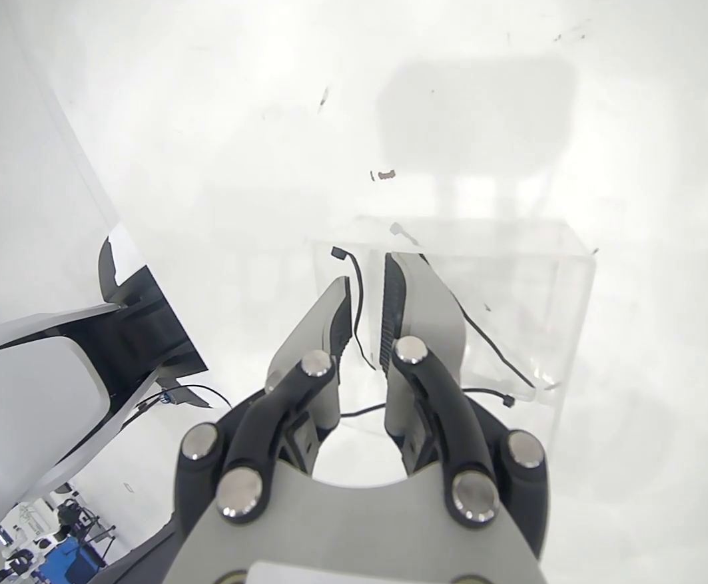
(1) What's nearer the camera in this picture, pixel <322, 186> or pixel <76, 522>?
Solution: pixel <322, 186>
(2) the depth at pixel <534, 391>? I need it in centimeters.
Solution: 15.2 cm
(3) What is the depth value of pixel <204, 346>? I need it in centimeters.
Solution: 25.0 cm
(4) How far does the camera sit from pixel <205, 403>? I need it in centimeters.
Solution: 96.3 cm
(5) distance camera pixel <218, 210>
I need it in centimeters.
Solution: 18.6 cm
(6) the depth at pixel <601, 140>? I need it in centimeters.
Solution: 10.4 cm
